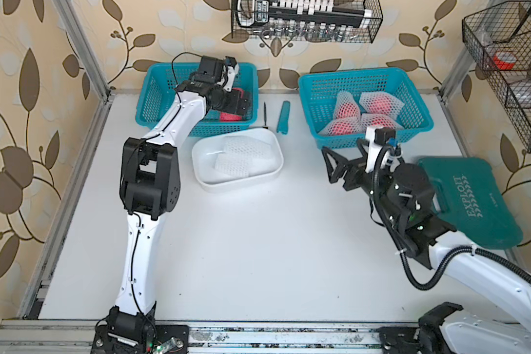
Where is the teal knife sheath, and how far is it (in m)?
(282, 127), 1.140 m
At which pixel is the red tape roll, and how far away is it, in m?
(502, 61), 0.825 m
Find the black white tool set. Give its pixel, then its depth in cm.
(254, 7), 85.1 cm
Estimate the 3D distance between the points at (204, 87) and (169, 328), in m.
0.527
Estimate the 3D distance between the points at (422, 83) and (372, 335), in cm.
81.7
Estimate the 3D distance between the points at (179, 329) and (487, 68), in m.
0.909
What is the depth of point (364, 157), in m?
0.727
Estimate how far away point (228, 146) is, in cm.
99.6
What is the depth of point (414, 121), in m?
1.073
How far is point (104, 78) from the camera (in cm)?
124.0
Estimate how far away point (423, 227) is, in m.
0.627
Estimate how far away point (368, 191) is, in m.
0.704
